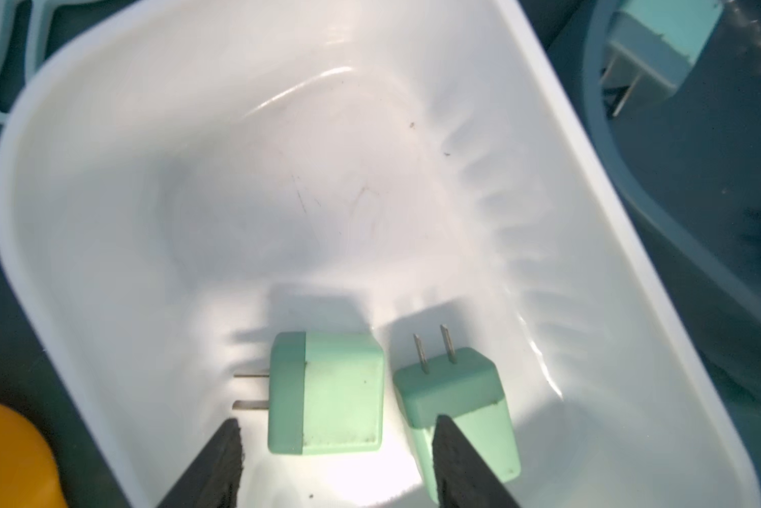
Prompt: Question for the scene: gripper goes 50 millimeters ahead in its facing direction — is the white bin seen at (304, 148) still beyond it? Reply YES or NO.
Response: YES.

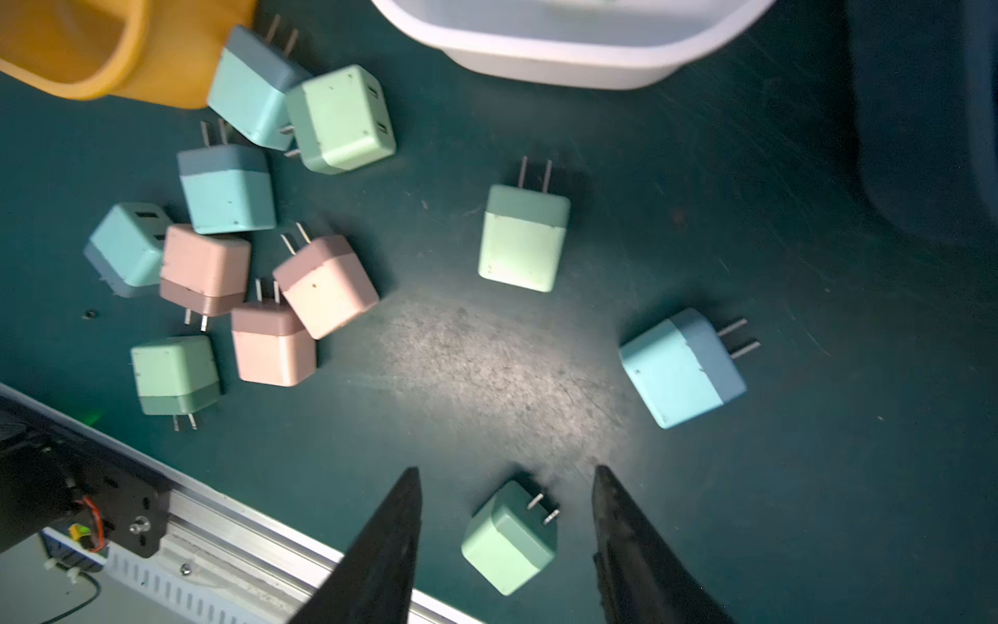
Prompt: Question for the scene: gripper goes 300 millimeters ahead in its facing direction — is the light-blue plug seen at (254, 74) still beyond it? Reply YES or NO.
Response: NO.

